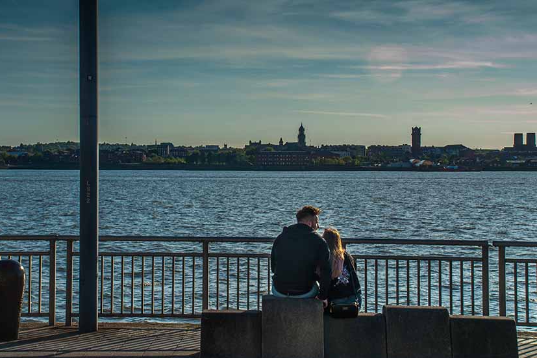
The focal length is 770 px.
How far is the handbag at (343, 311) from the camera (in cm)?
816.4
